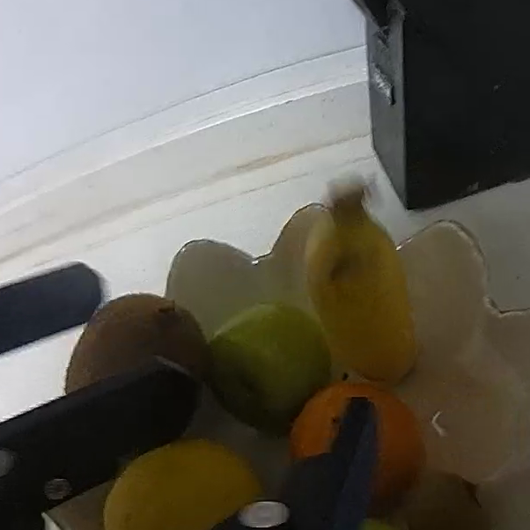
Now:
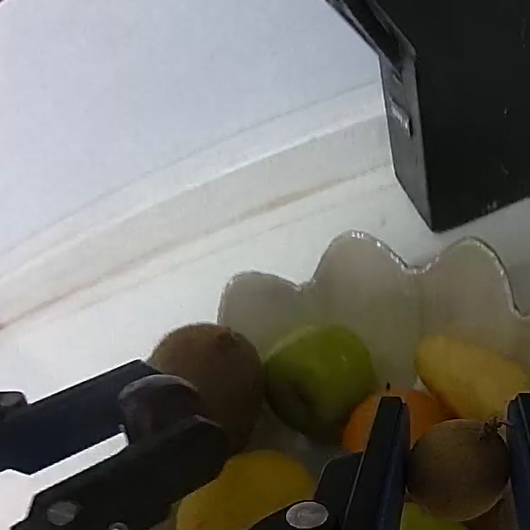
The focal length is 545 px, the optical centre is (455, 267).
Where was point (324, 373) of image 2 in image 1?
[274, 358]
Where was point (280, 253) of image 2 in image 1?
[242, 223]
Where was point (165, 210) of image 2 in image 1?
[130, 166]
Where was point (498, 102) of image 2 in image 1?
[490, 76]
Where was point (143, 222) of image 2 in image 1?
[107, 177]
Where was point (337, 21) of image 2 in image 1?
out of view
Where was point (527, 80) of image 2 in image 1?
[523, 55]
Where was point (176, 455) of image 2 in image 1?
moved
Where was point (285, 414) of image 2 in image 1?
[230, 399]
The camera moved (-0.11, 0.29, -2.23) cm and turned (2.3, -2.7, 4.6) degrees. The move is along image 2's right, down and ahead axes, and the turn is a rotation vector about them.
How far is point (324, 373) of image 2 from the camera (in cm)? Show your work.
Same point in image 1: (274, 358)
Lens distortion: too large to triangulate
Estimated depth ≈ 21.4 cm
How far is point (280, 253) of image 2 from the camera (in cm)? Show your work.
Same point in image 1: (242, 223)
Lens distortion: too large to triangulate
Estimated depth ≈ 36.4 cm
